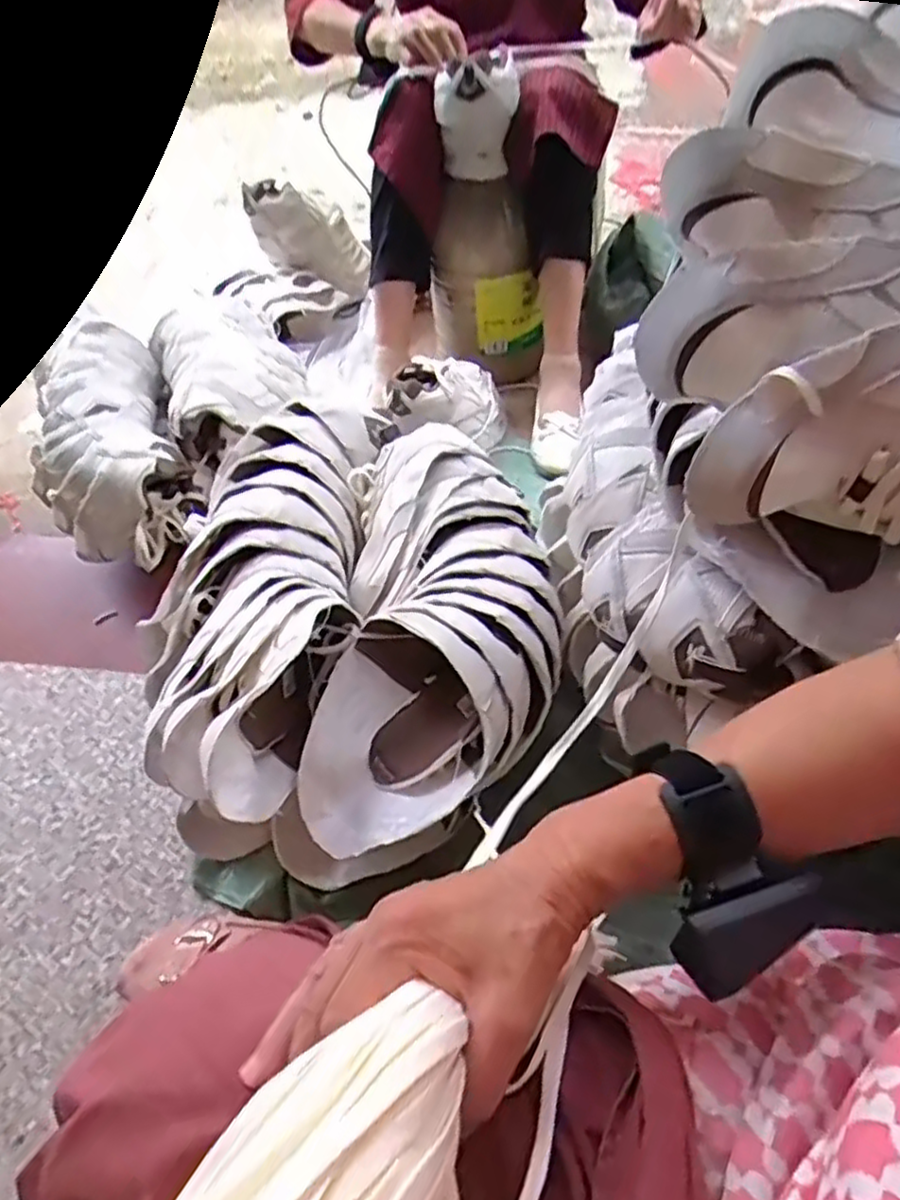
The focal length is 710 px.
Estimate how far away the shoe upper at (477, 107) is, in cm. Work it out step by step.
Edge pixels: (477, 54), (477, 183)
Physical size ≈ 17.9 cm
Size in the image = 183 − 54 = 129 px
Distance from the camera = focal length × physical size / size in the image = 710 × 17.9 / 129 = 98.5 cm
